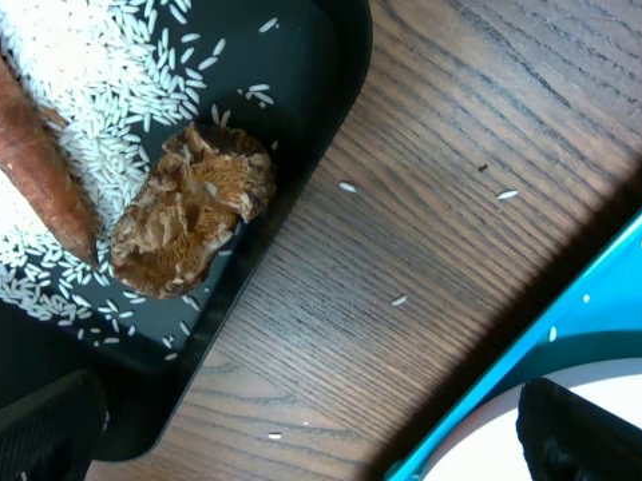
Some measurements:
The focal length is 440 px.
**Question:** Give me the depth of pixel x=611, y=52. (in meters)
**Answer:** I'd say 0.134 m.

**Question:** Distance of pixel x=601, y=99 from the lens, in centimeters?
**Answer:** Roughly 14.0 cm from the viewpoint.

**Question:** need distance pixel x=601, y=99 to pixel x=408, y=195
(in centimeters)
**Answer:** I'd say 6.7 cm.

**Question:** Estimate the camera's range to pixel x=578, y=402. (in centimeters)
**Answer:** Approximately 7.9 cm.

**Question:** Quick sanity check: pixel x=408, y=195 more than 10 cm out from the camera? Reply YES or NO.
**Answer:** YES

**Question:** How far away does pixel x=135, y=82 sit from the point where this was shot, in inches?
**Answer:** Approximately 5.7 in.

